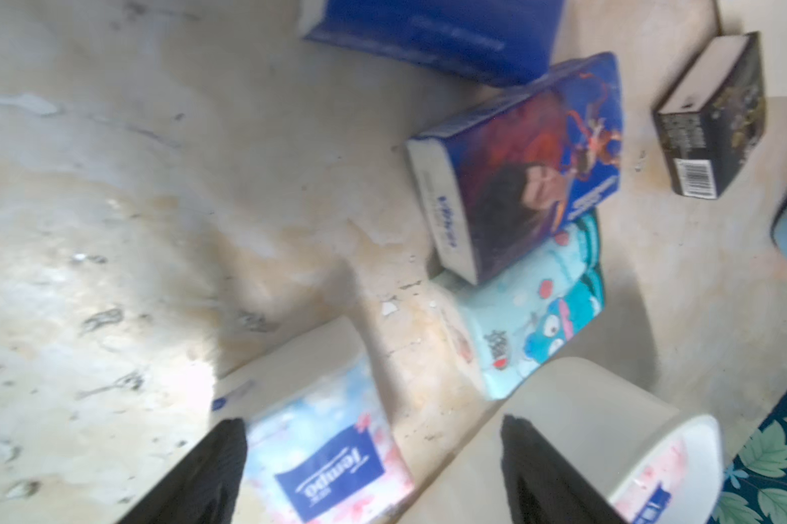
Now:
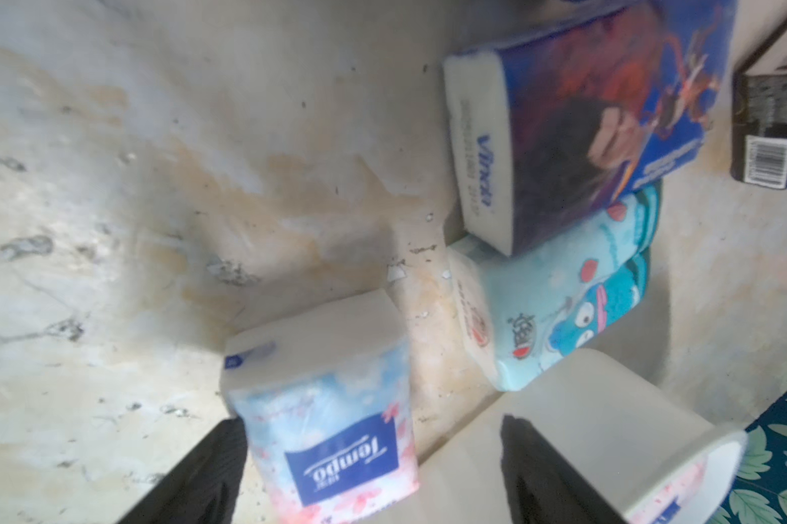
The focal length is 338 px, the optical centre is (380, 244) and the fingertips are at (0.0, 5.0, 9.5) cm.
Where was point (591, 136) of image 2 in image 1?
[522, 188]
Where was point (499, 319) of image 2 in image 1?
[476, 337]
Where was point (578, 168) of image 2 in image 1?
[517, 212]
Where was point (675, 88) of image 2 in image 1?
[583, 144]
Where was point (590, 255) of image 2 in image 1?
[545, 276]
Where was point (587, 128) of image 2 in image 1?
[518, 183]
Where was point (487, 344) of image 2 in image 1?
[472, 360]
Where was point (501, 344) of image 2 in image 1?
[482, 358]
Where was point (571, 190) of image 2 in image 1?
[515, 229]
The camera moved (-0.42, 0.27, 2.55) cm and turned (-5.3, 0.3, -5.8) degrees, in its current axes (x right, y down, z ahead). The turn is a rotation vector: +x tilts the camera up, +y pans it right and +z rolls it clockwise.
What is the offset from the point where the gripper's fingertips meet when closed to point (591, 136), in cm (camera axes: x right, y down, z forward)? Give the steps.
In image 1: (522, 188)
Lens distortion: small
With the camera's turn undone = (522, 188) rotated by (5.3, -0.3, 5.8) degrees = (529, 170)
Parallax in x = 529 - 591 = -62 px
Pixels from centre = 529 - 380 = 149 px
Depth = (focal length * move right - pixels from centre * move ahead) / parallax = (338 * (-0.42) - 149 * 2.55) / (-62) = (-141.96 - 379.95) / (-62) = -521.91 / (-62) = 8.4 cm
Right of the camera: about 5.3 cm
Down from the camera: about -2.5 cm
Offset = (right, down, depth) - fingertips = (5.3, -2.5, 8.4) - (0.0, 5.0, 9.5) = (5.3, -7.5, -1.1) cm
Between the fingers? no
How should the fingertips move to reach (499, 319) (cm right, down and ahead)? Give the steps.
In image 1: (476, 337)
Lens distortion: small
With the camera's turn undone = (476, 337) rotated by (5.3, -0.3, 5.8) degrees = (464, 313)
Parallax in x = 464 - 499 = -35 px
Pixels from centre = 464 - 380 = 84 px
Depth = (focal length * move right - pixels from centre * move ahead) / parallax = (338 * (-0.42) - 84 * 2.55) / (-35) = (-141.96 - 214.2) / (-35) = -356.16 / (-35) = 10.2 cm
Right of the camera: about 3.6 cm
Down from the camera: about 2.1 cm
Offset = (right, down, depth) - fingertips = (3.6, 2.1, 10.2) - (0.0, 5.0, 9.5) = (3.6, -2.9, 0.7) cm
Between the fingers? no
